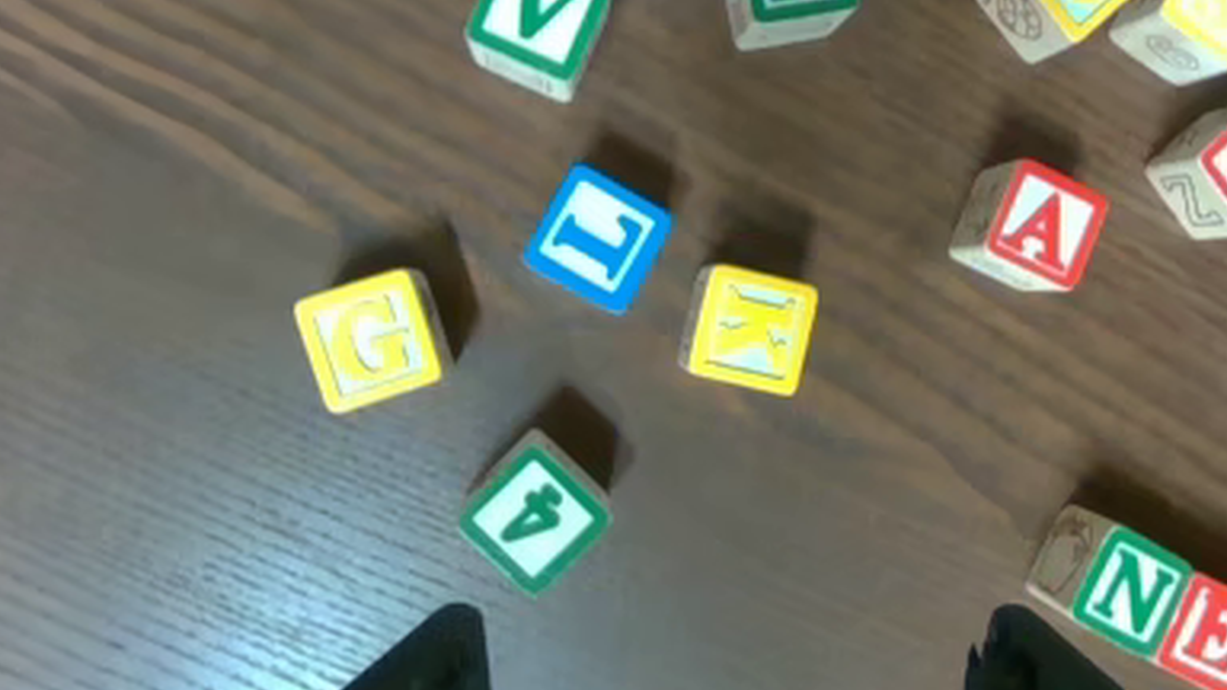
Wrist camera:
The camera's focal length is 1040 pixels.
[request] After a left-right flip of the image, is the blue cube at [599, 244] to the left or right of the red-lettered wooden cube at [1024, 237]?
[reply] right
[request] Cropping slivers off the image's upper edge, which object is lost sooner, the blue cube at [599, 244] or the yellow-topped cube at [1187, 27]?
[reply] the yellow-topped cube
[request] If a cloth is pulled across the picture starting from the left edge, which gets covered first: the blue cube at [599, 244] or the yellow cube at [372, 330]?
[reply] the yellow cube
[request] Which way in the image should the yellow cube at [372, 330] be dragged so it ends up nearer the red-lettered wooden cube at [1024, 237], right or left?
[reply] right
